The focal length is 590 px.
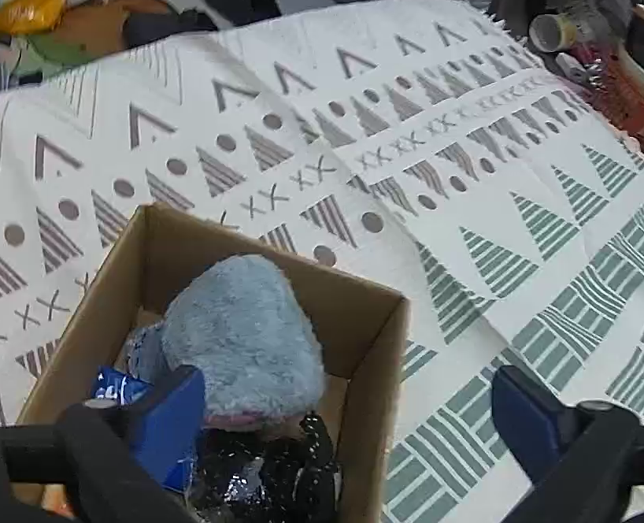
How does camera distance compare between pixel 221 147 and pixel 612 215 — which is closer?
pixel 221 147

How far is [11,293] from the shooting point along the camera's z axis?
0.338 meters

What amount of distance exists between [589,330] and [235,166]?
1.036 feet

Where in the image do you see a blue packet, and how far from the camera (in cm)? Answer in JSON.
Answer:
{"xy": [114, 386], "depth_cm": 29.2}

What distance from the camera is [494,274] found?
0.465 meters

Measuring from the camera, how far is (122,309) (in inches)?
12.31

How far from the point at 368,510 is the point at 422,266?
0.225 m

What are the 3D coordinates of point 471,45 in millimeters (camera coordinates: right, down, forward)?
(179, -260, 656)

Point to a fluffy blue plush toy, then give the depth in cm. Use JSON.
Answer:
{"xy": [246, 333], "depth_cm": 25.4}

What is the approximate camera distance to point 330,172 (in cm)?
45.5

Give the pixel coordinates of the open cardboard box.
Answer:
(380, 341)

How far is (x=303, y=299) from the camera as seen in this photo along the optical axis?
0.320 meters

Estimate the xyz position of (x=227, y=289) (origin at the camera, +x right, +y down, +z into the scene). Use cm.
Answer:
(-4.3, 1.3, 26.4)

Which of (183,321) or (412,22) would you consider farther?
(412,22)

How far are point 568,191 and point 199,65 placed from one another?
0.378 meters

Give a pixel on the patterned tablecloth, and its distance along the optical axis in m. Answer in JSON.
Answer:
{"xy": [514, 199], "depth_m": 0.522}

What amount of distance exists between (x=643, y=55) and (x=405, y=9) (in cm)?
30.6

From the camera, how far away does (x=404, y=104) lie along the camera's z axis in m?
0.554

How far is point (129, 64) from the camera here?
0.472 metres

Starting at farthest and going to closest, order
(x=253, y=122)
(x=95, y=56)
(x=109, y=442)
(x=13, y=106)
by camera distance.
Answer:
(x=95, y=56)
(x=253, y=122)
(x=13, y=106)
(x=109, y=442)

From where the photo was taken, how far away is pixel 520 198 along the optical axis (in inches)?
20.72
